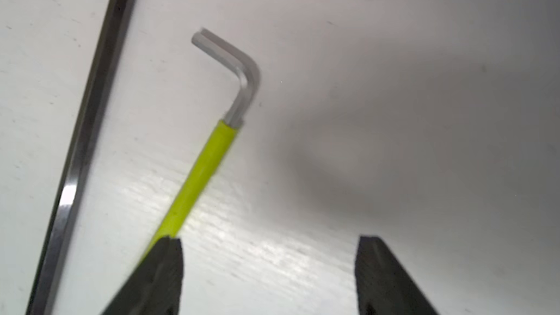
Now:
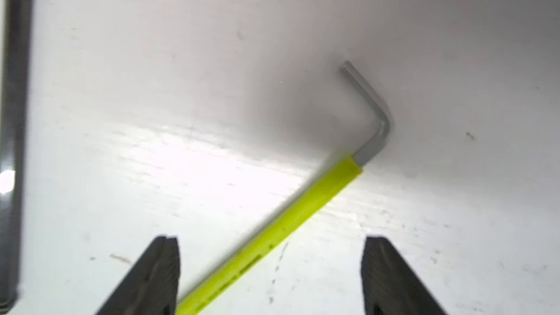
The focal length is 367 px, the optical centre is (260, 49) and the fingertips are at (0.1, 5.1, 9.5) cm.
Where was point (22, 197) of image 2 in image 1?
[74, 224]
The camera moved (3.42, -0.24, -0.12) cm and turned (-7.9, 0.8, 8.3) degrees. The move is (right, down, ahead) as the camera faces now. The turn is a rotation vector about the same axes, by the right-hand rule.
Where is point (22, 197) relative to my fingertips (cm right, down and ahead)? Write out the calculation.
Match in image 1: (74, 224)
Lens distortion: small
Without the rotation = (74, 224) rotated by (7.9, -0.8, -8.3) degrees = (101, 190)
Shift in x = 101 - 22 = 79 px
Pixels from centre = 101 - 260 = -159 px
Depth = (focal length * move right - pixels from centre * move ahead) / shift = (367 * 3.42 - (-159) * (-0.12)) / 79 = (1255.14 - 19.08) / 79 = 1236.06 / 79 = 15.6 cm
Right of the camera ~ -10.2 cm
Down from the camera ~ 5.9 cm
Offset = (right, down, depth) - fingertips = (-10.2, 5.9, 15.6) - (0.1, 5.1, 9.5) = (-10.3, 0.8, 6.1) cm
Is that point where the fingertips would close? no
